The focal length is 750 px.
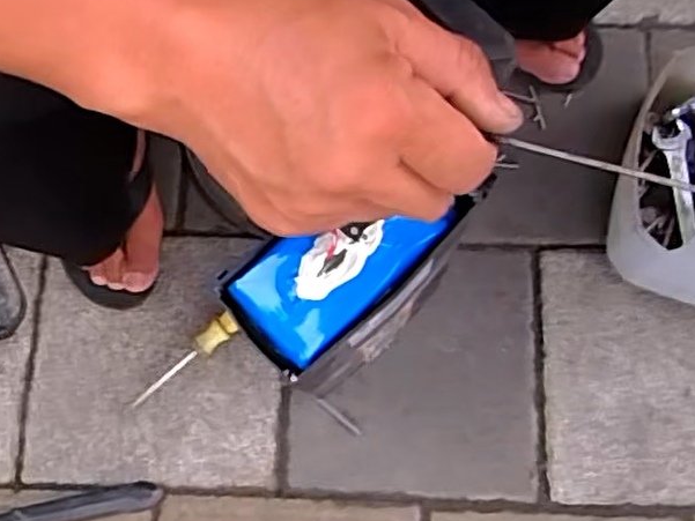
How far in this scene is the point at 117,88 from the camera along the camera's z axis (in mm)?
279

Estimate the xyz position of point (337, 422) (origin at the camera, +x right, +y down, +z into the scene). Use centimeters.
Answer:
(-1.0, 15.7, 74.1)

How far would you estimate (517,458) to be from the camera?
0.728 m

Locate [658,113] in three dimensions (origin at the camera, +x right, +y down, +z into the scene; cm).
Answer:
(31.7, -15.0, 75.0)

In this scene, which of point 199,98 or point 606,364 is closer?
point 199,98

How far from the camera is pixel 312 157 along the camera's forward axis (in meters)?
0.264

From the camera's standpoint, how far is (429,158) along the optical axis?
0.273m

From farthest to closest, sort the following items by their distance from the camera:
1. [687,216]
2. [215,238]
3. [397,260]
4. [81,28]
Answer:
[215,238]
[687,216]
[397,260]
[81,28]

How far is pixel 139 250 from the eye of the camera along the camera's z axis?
745 millimetres

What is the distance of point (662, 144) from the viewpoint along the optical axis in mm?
734

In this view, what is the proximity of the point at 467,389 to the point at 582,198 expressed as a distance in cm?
23.8

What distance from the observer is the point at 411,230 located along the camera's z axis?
438mm

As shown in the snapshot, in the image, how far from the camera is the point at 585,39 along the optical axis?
772mm

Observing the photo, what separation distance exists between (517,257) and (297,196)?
0.513 metres

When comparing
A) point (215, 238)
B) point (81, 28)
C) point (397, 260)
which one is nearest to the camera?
point (81, 28)

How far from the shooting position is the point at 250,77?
0.871 feet

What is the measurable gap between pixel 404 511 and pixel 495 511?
87 millimetres

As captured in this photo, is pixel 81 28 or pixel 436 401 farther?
pixel 436 401

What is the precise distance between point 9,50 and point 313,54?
0.367 feet

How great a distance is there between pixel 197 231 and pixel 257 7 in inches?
21.32

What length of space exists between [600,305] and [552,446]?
0.145 meters

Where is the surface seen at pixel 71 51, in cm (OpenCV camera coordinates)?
(-10.0, -7.6, 27.1)
